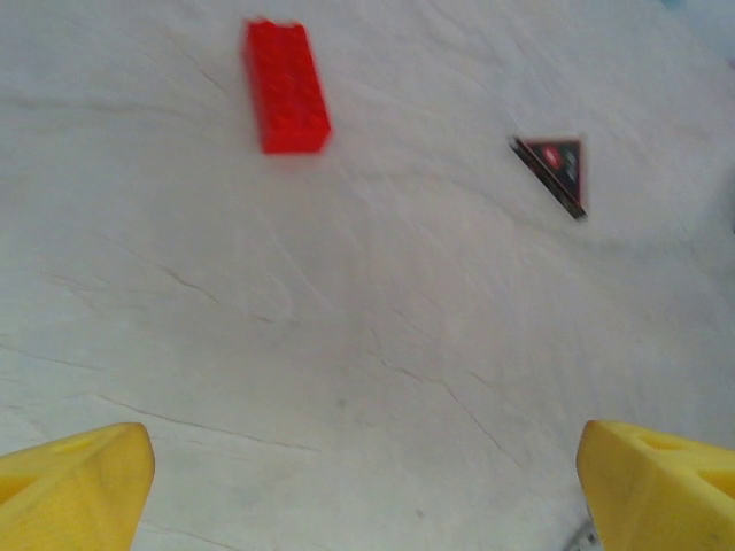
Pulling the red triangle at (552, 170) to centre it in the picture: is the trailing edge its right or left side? right
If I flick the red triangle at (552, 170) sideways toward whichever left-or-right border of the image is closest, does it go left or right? right
